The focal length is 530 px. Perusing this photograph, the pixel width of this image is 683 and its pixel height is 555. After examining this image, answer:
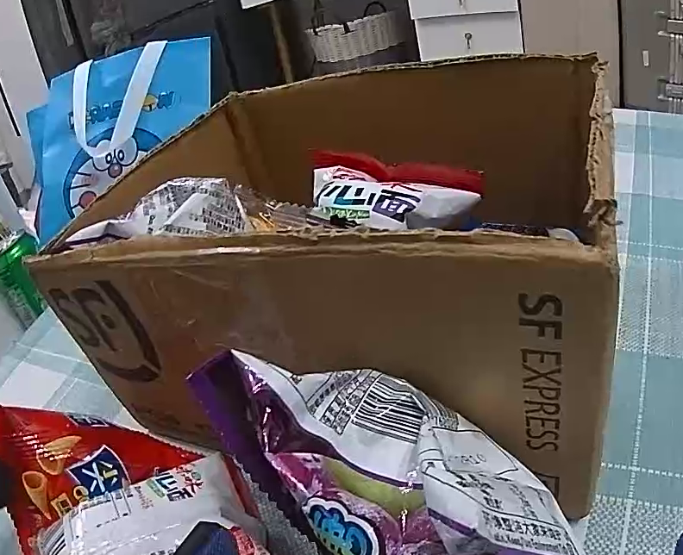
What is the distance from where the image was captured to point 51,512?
16.1 centimetres

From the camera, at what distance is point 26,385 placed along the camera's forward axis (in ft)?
1.07

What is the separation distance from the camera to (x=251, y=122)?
30.1 centimetres

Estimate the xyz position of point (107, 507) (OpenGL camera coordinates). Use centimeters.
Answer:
(-7.7, -6.6, -14.4)

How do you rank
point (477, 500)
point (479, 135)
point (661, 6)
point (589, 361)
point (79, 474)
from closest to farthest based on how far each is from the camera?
point (477, 500) < point (589, 361) < point (79, 474) < point (479, 135) < point (661, 6)

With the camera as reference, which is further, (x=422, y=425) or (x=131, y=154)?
(x=131, y=154)

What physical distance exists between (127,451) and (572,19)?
68.64 inches

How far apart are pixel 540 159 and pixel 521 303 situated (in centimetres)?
16.1

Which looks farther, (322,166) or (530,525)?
(322,166)

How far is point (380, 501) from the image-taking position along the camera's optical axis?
0.356 feet

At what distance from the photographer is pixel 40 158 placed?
64.9 centimetres

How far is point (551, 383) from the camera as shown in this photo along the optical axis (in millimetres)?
113

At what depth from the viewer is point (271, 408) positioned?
11.5cm

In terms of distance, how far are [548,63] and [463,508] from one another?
0.659ft

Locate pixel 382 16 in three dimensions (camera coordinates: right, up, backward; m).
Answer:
(0.104, 1.001, -1.850)

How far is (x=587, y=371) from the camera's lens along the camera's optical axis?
4.18 inches

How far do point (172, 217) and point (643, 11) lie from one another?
168.2 centimetres

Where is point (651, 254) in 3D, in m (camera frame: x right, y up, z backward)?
(0.168, 0.019, -0.257)

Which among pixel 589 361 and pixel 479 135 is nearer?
pixel 589 361

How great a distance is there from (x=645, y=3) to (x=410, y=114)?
5.075ft

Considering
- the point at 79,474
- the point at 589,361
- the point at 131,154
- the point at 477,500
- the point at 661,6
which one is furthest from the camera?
the point at 661,6

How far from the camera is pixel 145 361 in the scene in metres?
0.19

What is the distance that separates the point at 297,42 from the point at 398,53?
1.506ft
